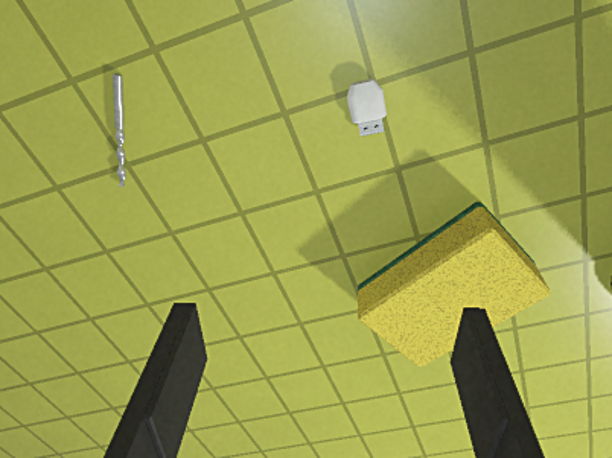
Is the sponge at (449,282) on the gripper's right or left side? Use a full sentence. To bring the tool in line with the sponge at (449,282), nudge it right.
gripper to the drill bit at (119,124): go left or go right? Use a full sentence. To reach the drill bit at (119,124), the hand has to go left.
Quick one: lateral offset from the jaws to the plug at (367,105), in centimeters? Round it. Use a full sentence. With respect to the gripper tips, the lateral displacement of the plug at (367,105) is 2 cm to the right.
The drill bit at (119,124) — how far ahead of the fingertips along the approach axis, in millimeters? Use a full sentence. The approach depth from the fingertips to the drill bit at (119,124) is about 173 mm.
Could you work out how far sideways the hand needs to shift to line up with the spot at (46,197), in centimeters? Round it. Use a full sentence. The left/right gap between the gripper fingers and the spot at (46,197) measures 20 cm to the left.
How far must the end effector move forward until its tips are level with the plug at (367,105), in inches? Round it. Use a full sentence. The approach depth from the fingertips to the plug at (367,105) is about 6 in.
